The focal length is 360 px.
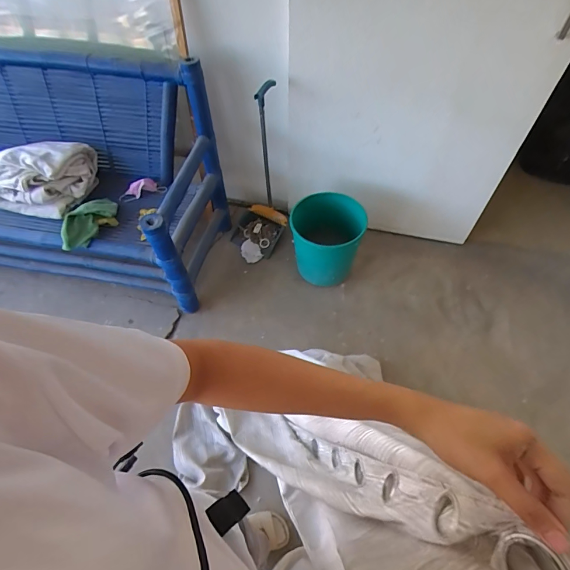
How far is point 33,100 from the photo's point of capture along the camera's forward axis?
67.11 inches

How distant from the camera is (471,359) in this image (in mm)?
1619

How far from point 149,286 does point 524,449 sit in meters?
1.661

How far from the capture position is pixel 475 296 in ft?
5.913

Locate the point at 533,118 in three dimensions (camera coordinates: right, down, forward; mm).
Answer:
(976, -652, 1417)

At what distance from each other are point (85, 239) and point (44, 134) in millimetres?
743

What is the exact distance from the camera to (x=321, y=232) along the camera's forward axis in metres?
1.554

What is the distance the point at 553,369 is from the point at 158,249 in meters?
1.722

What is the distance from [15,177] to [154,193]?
0.568 m

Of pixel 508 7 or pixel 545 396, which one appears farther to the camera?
pixel 545 396

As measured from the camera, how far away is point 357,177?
183.9 centimetres

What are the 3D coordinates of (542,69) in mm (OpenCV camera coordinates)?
(922, -772, 1293)

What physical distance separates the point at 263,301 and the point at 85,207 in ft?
2.889

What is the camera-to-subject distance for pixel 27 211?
1694 millimetres

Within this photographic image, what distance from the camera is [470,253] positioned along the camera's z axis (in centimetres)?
191.1

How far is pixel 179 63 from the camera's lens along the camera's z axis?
1405 millimetres

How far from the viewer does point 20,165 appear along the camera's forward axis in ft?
5.194

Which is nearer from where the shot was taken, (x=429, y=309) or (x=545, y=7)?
(x=545, y=7)

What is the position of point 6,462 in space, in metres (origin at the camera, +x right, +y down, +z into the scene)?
(-0.132, 0.084, 0.170)

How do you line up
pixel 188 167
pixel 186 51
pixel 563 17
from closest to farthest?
pixel 563 17 → pixel 186 51 → pixel 188 167

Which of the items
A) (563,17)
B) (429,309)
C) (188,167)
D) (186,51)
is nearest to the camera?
(563,17)

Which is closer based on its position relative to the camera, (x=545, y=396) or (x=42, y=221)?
(x=545, y=396)

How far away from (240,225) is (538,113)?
4.686 feet
